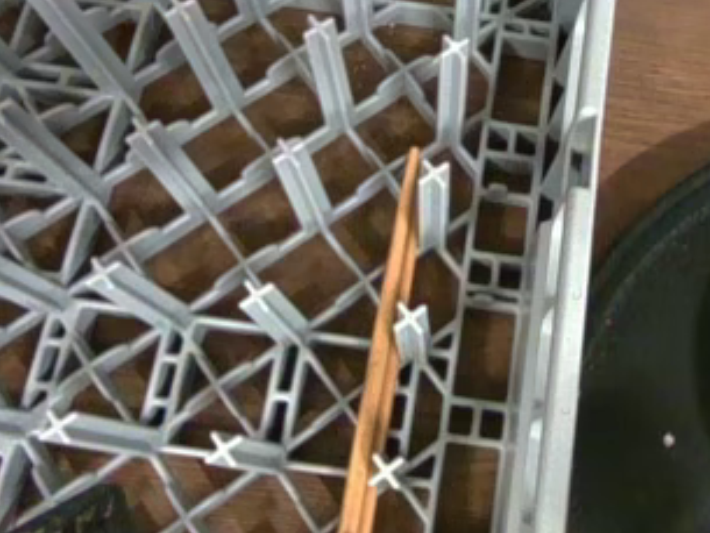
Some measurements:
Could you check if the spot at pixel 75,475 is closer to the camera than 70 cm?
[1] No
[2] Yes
2
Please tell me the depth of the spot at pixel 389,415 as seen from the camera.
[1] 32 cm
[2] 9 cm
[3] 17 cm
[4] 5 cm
1
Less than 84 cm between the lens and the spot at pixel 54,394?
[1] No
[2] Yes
2
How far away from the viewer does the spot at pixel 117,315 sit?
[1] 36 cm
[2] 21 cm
1
